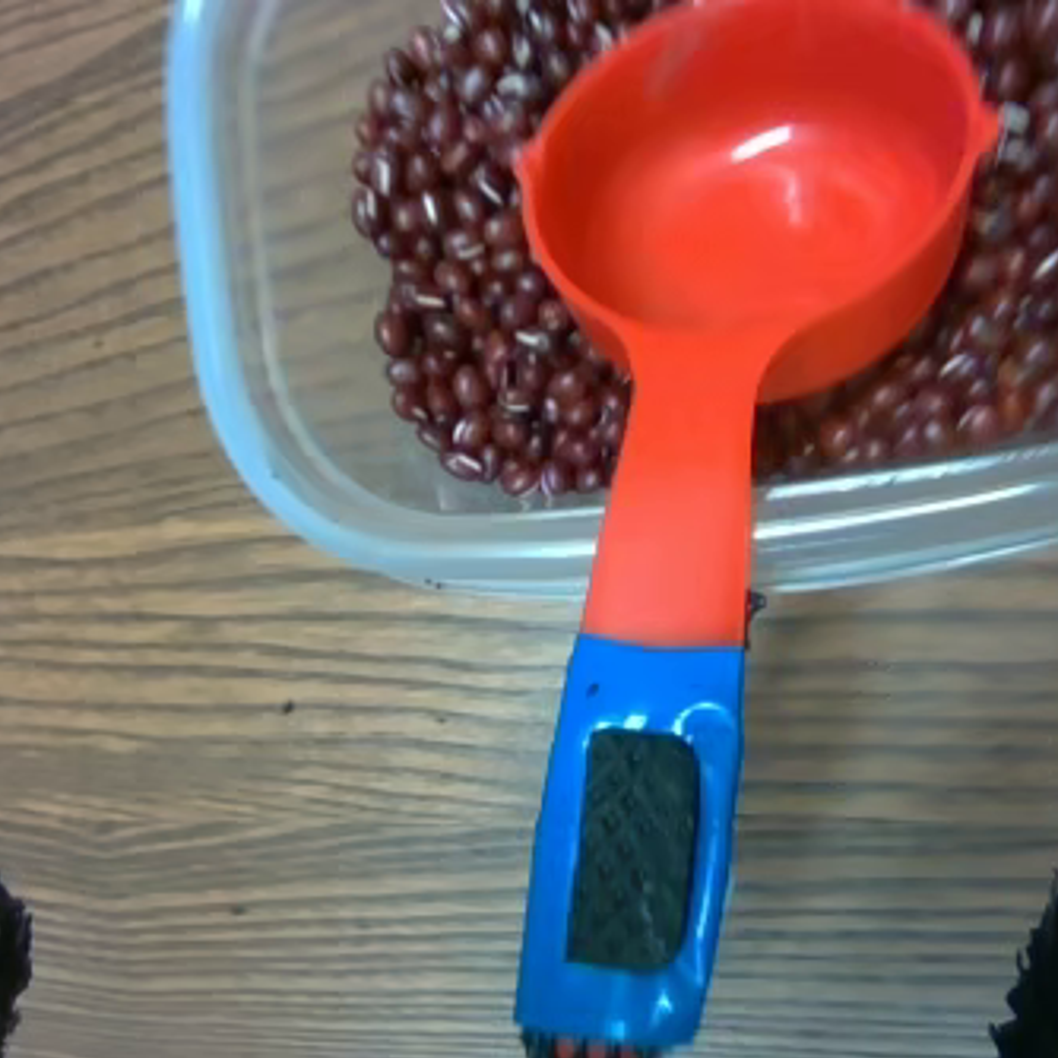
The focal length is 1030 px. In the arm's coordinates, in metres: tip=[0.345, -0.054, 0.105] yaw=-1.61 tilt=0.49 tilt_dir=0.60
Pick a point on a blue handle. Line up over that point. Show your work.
Blue handle: at (644, 692)
Spot straight below the gripper: (593, 868)
Gap right in the image ≈ 0.004 m
Gap up in the image ≈ 0.019 m
Image right, in the arm's axes = (cos(yaw), sin(yaw)) = (cos(-1.61), sin(-1.61)) = (-0.039, -0.999)
Image up, in the arm's axes = (-sin(yaw), cos(yaw)) = (0.999, -0.039)
Move = gap right × image right + gap up × image up = 0.004 × (-0.039, -0.999) + 0.019 × (0.999, -0.039) = (0.019, -0.005) m
Target = tip + move = (0.345, -0.054) + (0.019, -0.005) = (0.364, -0.059) m
Distance to move = √(0.019² + (-0.005)²) = 0.01965 m
Lined up before moving (within 0.02 m)? 0.01965 < 0.02, so yes
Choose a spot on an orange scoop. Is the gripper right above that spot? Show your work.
Orange scoop: at (755, 153)
Spot straight below the gripper: (593, 868)
Gap right in the image ≈ 0.010 m
Gap up in the image ≈ 0.099 m
Image right, in the arm's axes = (cos(yaw), sin(yaw)) = (cos(-1.61), sin(-1.61)) = (-0.039, -0.999)
Image up, in the arm's axes = (-sin(yaw), cos(yaw)) = (0.999, -0.039)
Move = gap right × image right + gap up × image up = 0.010 × (-0.039, -0.999) + 0.099 × (0.999, -0.039) = (0.099, -0.014) m
Target = tip + move = (0.345, -0.054) + (0.099, -0.014) = (0.444, -0.068) m
Distance to move = √(0.099² + (-0.014)²) = 0.100 m
Lined up (within 0.02 m)? 0.100 ≥ 0.02, so no
